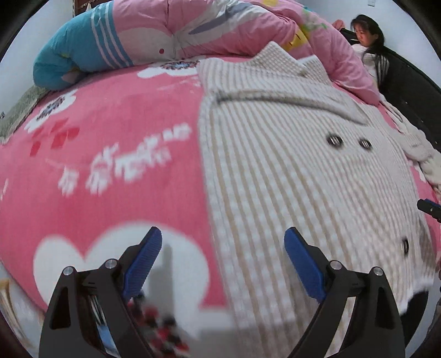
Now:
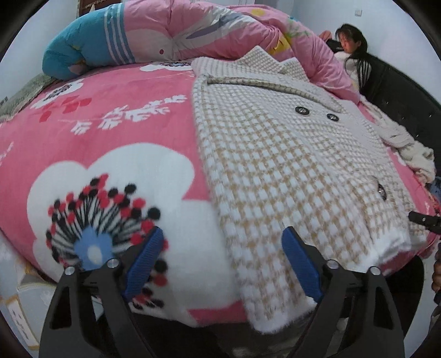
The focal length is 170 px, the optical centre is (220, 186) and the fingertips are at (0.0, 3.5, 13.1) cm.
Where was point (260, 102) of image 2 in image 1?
[286, 133]
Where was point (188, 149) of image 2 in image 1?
[198, 232]
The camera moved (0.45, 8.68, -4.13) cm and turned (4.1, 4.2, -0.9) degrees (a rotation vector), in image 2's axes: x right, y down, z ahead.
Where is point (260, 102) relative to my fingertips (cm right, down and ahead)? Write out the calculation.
Same point in image 1: (286, 133)
Lens distortion: too large to triangulate
Depth by eye ≈ 24.6 cm
Right of the camera ≈ 6.5 cm
Down from the camera ≈ -13.7 cm
From the fingertips = (right, down, depth) − fingertips = (6.5, -13.7, 24.6) − (0.0, 3.5, 13.1) = (6.5, -17.2, 11.5) cm
Is that point where the fingertips would close? no
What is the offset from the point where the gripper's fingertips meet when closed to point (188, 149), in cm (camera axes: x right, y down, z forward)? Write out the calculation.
Same point in image 1: (198, 232)
Lens distortion: small
Corrected for the turn = (198, 232) rotated by (-4.1, -4.2, 0.9) degrees = (184, 246)
Shift in y = 246 − 149 = 97 px
Pixels from centre = 246 − 186 = 60 px
Depth = (focal length × move down − pixels from centre × move ahead) / shift = (170 × 8.68 − 60 × (-4.13)) / 97 = (1475.6 − (-247.8)) / 97 = 1723.4 / 97 = 17.8 cm
Right of the camera ≈ -3.5 cm
Down from the camera ≈ -4.0 cm
From the fingertips = (right, down, depth) − fingertips = (-3.5, -4.0, 17.8) − (0.0, 3.5, 13.1) = (-3.5, -7.5, 4.7) cm
Is that point where the fingertips would close? no
